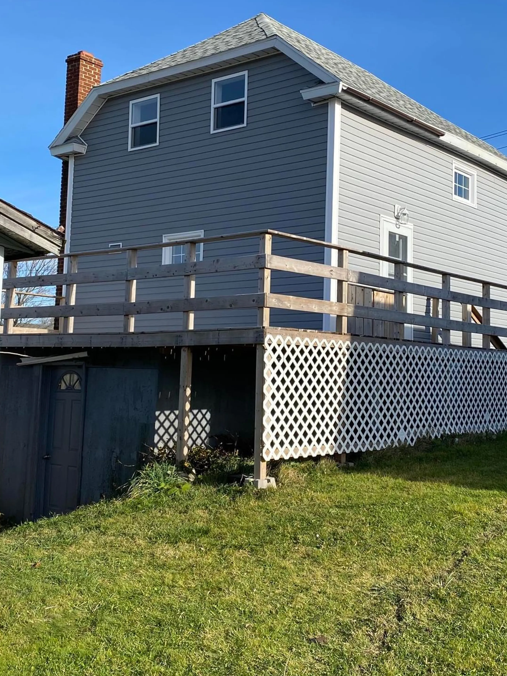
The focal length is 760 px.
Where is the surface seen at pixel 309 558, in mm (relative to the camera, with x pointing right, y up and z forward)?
(457, -1762, 6271)

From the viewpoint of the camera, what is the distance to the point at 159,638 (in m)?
4.91

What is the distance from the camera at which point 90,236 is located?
659 inches

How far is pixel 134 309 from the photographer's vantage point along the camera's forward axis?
10.3 m

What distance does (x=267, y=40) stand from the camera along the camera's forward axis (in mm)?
13285

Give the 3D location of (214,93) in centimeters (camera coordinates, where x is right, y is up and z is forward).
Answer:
(-77, 479, 1463)

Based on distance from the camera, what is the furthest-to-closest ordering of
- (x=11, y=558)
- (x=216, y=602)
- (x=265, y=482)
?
(x=265, y=482) > (x=11, y=558) > (x=216, y=602)

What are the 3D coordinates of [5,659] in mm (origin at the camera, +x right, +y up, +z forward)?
(-1461, -1889, 4754)

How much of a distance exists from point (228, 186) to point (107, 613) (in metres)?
10.1

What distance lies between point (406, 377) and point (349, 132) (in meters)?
4.65

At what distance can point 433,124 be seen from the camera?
15294 millimetres

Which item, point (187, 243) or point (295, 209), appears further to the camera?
point (295, 209)

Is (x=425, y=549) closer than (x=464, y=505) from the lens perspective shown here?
Yes

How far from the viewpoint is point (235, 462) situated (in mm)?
9203

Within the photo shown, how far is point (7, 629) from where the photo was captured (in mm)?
5237

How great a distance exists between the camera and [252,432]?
11224 millimetres

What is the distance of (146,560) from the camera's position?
6.50m

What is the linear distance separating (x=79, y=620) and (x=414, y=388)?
6.78 metres

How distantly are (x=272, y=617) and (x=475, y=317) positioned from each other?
1047cm

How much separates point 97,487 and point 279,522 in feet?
15.6

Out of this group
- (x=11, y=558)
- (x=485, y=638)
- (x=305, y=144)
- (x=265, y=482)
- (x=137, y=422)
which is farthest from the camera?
(x=305, y=144)

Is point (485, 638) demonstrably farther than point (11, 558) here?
No

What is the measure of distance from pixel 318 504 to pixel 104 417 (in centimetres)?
459
